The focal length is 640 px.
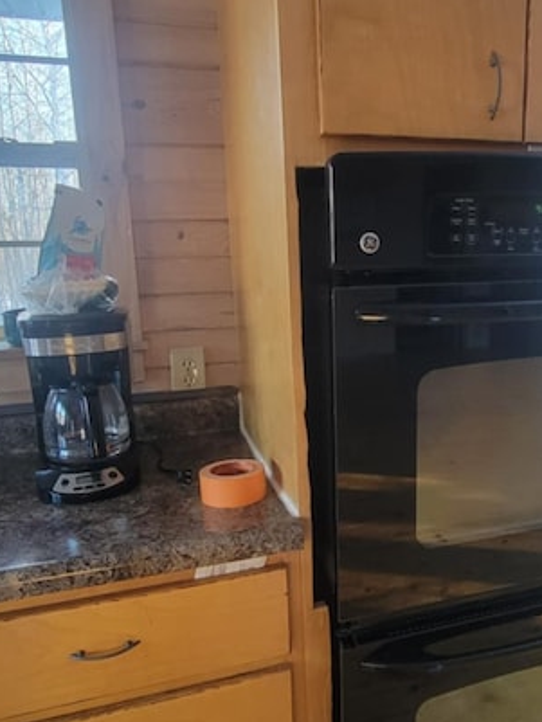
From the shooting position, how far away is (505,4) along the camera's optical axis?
36.7 inches

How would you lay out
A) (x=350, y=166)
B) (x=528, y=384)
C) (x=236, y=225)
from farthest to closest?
(x=236, y=225) > (x=528, y=384) > (x=350, y=166)

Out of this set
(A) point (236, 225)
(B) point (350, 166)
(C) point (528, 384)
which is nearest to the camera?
(B) point (350, 166)

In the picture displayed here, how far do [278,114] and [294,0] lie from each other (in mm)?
145

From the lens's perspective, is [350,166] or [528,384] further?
[528,384]

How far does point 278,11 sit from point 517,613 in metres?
1.01

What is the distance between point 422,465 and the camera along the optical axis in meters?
0.96

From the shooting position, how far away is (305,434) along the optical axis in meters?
0.97

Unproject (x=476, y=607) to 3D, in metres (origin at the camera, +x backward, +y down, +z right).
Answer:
(-1.03, 0.42, 0.35)

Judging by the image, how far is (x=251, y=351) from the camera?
1311 millimetres

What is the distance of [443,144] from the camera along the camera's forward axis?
3.17ft

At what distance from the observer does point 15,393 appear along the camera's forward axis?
149 centimetres

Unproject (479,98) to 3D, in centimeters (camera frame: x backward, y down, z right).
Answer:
(-94, -40, 32)

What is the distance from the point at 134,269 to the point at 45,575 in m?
0.78

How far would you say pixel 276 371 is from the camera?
3.45ft

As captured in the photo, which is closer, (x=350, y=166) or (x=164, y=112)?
(x=350, y=166)

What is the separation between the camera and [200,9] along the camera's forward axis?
1486 millimetres

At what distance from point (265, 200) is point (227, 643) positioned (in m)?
0.71

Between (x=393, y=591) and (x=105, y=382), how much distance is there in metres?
0.61

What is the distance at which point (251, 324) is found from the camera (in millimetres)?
1292

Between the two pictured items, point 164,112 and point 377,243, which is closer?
point 377,243

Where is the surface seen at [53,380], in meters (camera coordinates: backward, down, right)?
(-1.17, 0.04, -0.37)

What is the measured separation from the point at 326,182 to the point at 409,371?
0.29 meters
